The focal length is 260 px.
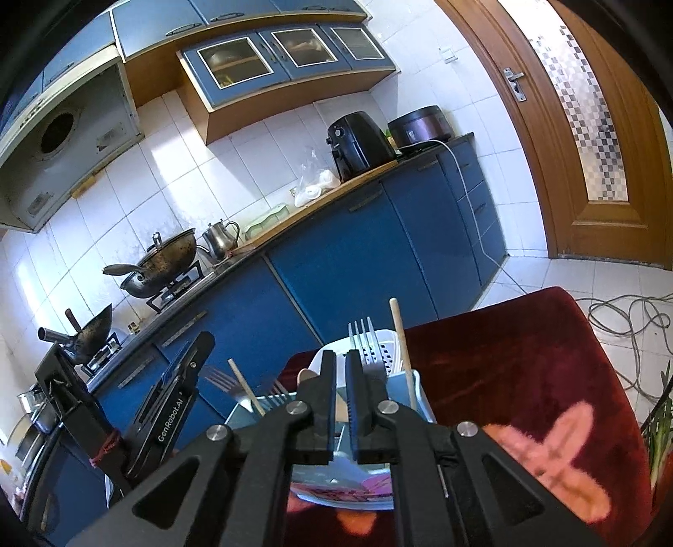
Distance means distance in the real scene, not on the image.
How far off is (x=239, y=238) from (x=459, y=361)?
3.159ft

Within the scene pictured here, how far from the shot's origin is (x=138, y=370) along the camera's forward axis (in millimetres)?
500

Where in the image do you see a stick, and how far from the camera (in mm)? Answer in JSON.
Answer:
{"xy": [400, 333], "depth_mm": 168}

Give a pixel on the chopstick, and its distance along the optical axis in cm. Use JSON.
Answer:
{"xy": [246, 389], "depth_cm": 23.9}

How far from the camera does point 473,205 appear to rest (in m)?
1.116

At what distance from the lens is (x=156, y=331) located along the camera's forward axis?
53.1 centimetres

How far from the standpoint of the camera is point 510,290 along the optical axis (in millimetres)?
1129

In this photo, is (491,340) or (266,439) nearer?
(266,439)

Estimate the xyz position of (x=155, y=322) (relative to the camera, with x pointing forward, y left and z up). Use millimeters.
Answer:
(532, 461, -78)

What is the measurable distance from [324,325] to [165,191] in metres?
0.914

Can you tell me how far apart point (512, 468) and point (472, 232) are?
1.293 metres

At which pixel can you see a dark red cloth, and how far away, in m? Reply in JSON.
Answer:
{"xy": [505, 370], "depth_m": 0.262}

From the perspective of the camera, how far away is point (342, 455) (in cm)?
14.2

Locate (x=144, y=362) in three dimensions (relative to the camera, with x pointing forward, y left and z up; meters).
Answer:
(0.514, 0.500, -0.182)

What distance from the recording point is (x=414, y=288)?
94.3 centimetres

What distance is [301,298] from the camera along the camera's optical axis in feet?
2.373

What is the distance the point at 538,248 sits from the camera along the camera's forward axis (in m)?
1.161

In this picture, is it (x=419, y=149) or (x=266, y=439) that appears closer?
(x=266, y=439)

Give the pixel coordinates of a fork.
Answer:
(364, 341)

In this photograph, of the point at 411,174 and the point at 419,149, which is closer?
the point at 411,174

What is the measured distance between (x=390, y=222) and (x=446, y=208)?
34.3 centimetres
